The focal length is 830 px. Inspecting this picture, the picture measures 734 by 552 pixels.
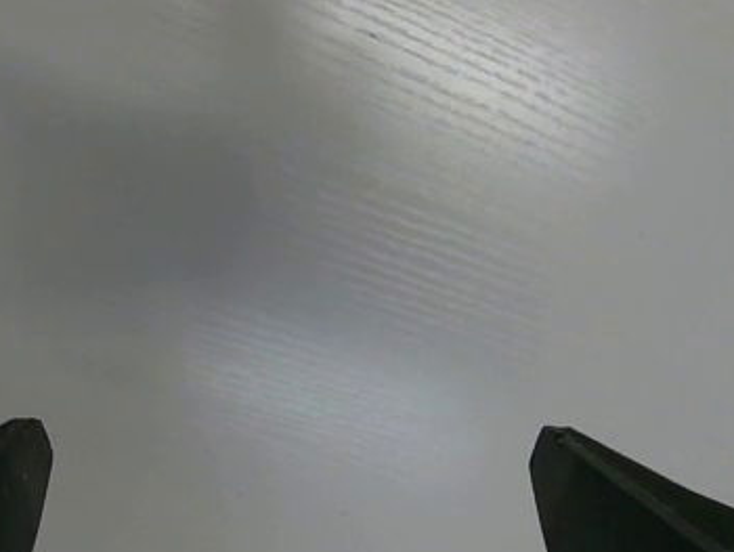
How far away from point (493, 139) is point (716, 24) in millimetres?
79

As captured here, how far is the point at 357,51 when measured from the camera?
26.8cm

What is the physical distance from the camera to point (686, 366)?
31.9cm

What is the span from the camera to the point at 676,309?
0.311 meters

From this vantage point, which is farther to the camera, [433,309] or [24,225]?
[433,309]

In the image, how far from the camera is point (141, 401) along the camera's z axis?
298 millimetres

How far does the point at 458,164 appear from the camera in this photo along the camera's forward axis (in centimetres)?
28.4

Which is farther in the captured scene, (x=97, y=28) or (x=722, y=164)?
(x=722, y=164)

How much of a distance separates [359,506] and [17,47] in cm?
20.7

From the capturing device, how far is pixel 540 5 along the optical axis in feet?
0.887

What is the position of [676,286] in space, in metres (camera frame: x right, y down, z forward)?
(0.111, 0.004, 0.308)

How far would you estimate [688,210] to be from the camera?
0.980 feet

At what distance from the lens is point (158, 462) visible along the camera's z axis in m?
0.307

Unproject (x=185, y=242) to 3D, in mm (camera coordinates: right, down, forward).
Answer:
(-63, -11, 281)

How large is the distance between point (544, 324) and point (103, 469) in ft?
0.572

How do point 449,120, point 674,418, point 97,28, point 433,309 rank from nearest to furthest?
1. point 97,28
2. point 449,120
3. point 433,309
4. point 674,418

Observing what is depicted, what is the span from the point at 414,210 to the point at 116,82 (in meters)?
0.107

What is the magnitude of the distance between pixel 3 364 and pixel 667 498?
248mm

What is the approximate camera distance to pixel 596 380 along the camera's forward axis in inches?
12.47

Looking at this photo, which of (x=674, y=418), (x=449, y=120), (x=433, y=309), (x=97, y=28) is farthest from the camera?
(x=674, y=418)

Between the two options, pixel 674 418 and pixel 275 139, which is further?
pixel 674 418

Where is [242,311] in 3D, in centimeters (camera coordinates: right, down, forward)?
(-4.5, 1.3, 29.1)
